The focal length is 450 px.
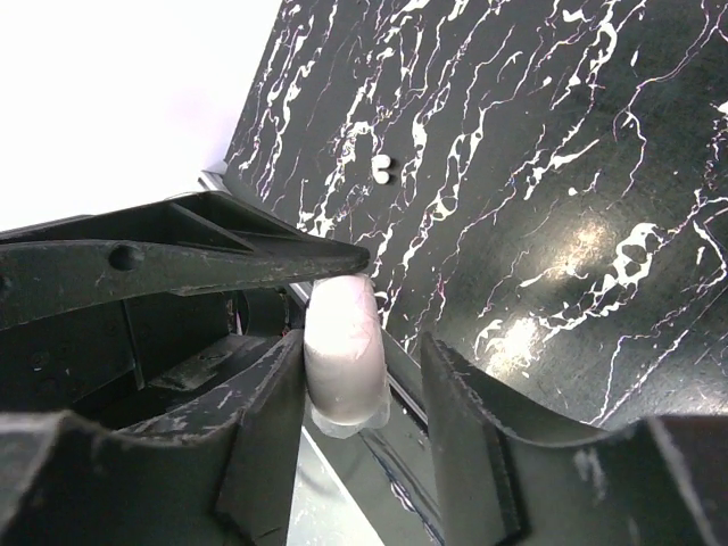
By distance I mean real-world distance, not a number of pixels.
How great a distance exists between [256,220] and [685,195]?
0.266 m

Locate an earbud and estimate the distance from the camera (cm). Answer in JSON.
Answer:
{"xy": [382, 171], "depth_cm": 45.1}

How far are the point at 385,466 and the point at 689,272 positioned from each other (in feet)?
1.005

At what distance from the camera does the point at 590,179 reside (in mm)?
317

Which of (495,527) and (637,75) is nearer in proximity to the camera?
(495,527)

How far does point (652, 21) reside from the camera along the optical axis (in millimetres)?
295

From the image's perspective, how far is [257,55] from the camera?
61.7cm

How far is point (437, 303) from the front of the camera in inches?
15.83

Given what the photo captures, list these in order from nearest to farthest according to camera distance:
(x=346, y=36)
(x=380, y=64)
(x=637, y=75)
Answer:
(x=637, y=75) → (x=380, y=64) → (x=346, y=36)

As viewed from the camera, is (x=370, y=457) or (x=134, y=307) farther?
(x=370, y=457)

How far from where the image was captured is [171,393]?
0.543 ft

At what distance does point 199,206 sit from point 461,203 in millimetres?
257

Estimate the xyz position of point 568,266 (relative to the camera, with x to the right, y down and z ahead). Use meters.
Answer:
(0.147, -0.008, 0.326)

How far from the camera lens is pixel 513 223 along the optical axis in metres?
0.355

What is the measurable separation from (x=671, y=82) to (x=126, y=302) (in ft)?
1.113

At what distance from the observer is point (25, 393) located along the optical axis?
137 mm

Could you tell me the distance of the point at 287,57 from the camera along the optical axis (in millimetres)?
571

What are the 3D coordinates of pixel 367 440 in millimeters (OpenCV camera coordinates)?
(0, 164, 448)
